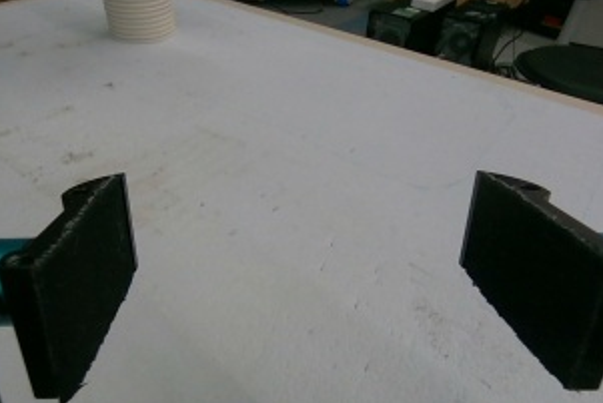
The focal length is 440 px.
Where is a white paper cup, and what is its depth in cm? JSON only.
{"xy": [153, 23], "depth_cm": 46.0}
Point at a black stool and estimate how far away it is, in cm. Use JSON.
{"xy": [599, 77], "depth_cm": 93.9}
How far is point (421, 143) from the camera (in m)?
0.322
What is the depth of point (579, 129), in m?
0.342
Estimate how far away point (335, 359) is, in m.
0.189
